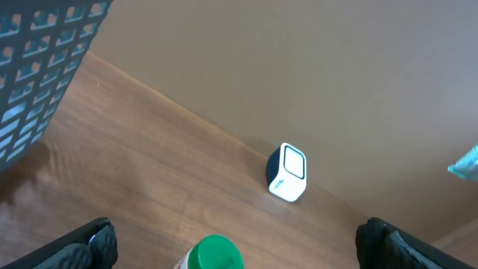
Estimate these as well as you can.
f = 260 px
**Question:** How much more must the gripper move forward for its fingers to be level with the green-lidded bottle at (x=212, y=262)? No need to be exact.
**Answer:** 0.07 m

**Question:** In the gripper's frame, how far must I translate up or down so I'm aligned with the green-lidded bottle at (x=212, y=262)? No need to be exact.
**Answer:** 0.11 m down

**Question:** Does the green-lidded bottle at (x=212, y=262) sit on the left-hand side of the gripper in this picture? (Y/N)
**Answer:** Y

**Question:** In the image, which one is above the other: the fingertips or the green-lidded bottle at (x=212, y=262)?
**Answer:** the fingertips

